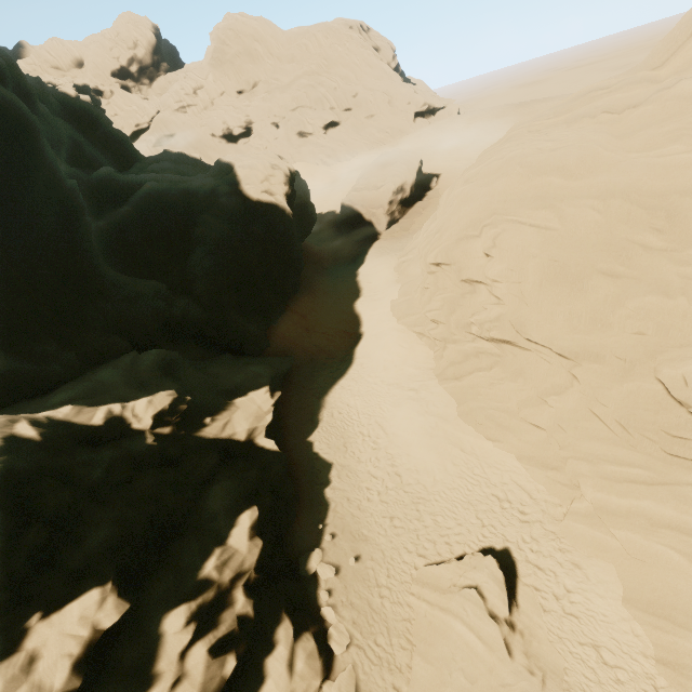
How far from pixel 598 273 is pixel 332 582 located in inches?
581

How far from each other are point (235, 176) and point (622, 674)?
34.7 metres

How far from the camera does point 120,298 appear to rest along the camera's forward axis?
2259cm

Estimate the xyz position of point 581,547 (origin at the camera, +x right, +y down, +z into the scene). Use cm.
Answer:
(827, 709, 1217)

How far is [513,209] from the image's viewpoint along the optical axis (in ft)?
44.1

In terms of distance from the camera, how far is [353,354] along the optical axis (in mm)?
25125

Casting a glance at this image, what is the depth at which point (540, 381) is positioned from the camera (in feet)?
46.8

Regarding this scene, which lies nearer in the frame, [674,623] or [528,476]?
[674,623]

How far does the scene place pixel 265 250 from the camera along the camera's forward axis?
89.2 ft

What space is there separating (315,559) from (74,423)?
10766mm

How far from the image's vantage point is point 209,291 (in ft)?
85.7

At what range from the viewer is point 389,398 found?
67.8 feet

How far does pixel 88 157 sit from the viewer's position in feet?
104

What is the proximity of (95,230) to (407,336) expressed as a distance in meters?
25.2

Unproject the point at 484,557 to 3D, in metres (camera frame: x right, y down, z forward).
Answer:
(4.84, 7.36, 12.05)

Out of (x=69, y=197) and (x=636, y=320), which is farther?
(x=69, y=197)

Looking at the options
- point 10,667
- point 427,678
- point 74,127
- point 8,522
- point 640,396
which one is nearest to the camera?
point 10,667

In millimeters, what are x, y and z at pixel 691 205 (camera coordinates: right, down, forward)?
(10679, -4328, 10695)

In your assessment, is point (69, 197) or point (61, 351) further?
point (69, 197)

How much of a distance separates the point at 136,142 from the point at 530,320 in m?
75.5

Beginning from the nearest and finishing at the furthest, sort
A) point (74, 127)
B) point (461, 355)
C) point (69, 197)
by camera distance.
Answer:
point (461, 355)
point (69, 197)
point (74, 127)

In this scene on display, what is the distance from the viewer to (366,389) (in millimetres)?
21891

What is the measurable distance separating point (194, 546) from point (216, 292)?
60.5 feet
